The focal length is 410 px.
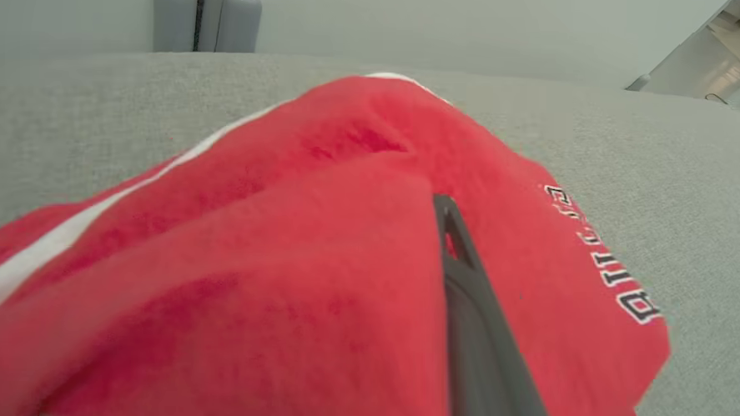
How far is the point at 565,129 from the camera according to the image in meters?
0.324

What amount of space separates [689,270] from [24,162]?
384 millimetres

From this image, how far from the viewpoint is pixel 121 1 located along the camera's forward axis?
438 mm

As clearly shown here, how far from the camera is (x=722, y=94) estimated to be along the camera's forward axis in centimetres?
209.6

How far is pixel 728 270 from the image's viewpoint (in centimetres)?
28.9

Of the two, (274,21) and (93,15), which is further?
(274,21)

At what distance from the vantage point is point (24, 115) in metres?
0.193

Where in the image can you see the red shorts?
(213, 273)

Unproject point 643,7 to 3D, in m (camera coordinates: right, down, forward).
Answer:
(0.523, -0.382, 0.695)

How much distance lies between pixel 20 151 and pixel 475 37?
0.615 metres

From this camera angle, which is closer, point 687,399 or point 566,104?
point 687,399

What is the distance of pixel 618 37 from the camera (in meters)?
0.750

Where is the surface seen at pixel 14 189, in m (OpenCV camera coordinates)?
(-0.141, -0.008, 0.172)

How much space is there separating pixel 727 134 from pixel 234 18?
651 millimetres

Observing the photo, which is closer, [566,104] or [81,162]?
[81,162]

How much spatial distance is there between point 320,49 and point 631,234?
18.20 inches

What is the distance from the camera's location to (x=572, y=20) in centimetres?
67.0

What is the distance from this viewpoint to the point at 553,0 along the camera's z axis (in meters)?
0.613
